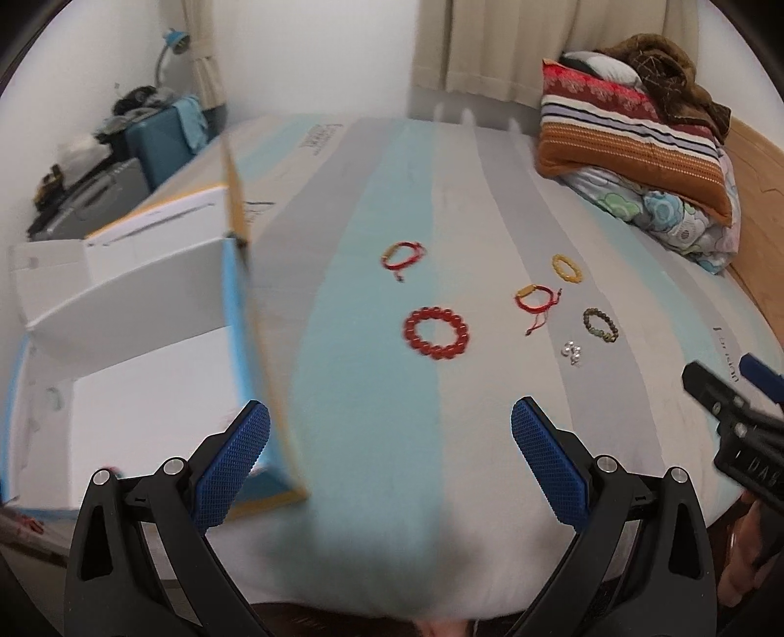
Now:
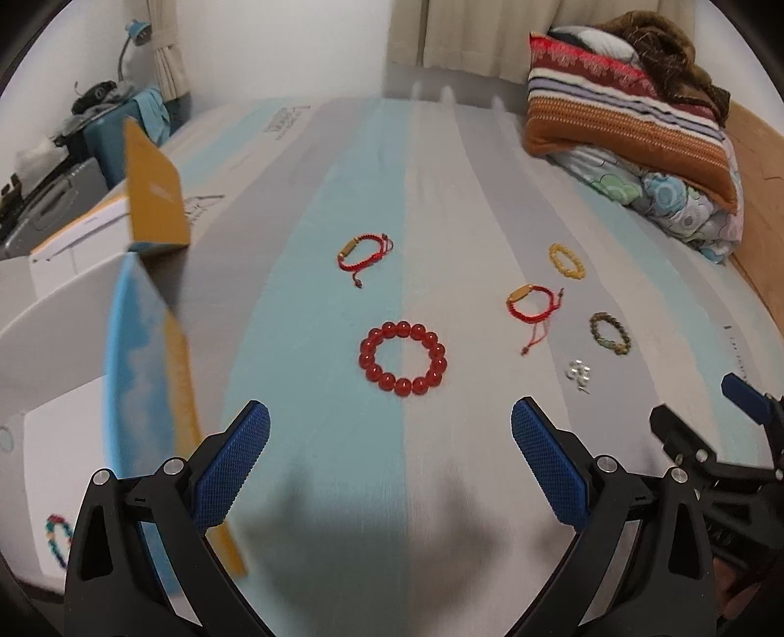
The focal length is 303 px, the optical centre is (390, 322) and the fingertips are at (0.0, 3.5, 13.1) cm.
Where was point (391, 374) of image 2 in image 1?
[428, 342]
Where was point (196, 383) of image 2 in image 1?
[269, 348]
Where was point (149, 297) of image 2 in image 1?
[242, 276]
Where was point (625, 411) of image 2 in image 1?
[612, 385]
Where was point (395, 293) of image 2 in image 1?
[429, 287]
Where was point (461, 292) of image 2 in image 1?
[480, 288]
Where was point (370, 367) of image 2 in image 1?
[412, 338]
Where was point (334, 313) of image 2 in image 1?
[382, 300]
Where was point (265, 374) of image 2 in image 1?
[330, 341]
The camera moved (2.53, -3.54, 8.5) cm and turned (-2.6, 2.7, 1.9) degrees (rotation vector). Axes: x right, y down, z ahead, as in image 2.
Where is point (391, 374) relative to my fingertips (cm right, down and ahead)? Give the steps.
Match in image 1: (428, 342)
Lens distortion: small
With the camera's turn undone = (428, 342) rotated by (2.6, -2.7, -1.9) degrees = (414, 327)
Shift in y = 327 - 374 = -47 px
Pixels from centre = 327 - 322 = 5 px
Depth = (focal length * move down - pixels from centre * move ahead) / shift = (303 * (-3.54) - 5 * 8.5) / (-47) = (-1072.62 - 42.5) / (-47) = -1115.12 / (-47) = 23.7 cm
Right of the camera = (x - centre x) * depth / focal length = (391 - 390) * 23.7 / 303 = 0.1 cm
Down from the camera = (y - centre y) * depth / focal length = (374 - 322) * 23.7 / 303 = 4.1 cm
Offset = (right, down, depth) - fingertips = (0.1, 4.1, 23.7) - (0.0, 3.5, 13.1) = (0.1, 0.6, 10.6) cm
If I closed now, would that point be between the fingertips? no
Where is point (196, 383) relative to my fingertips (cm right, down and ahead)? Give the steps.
Match in image 1: (269, 348)
Lens distortion: too large to triangulate
Estimated depth ≈ 22.7 cm
Right of the camera ≈ -17.4 cm
Down from the camera ≈ 5.5 cm
Offset = (right, down, depth) - fingertips = (-17.4, 5.5, 22.7) - (0.0, 3.5, 13.1) = (-17.4, 2.0, 9.6) cm
If I closed now, would that point be between the fingertips? no
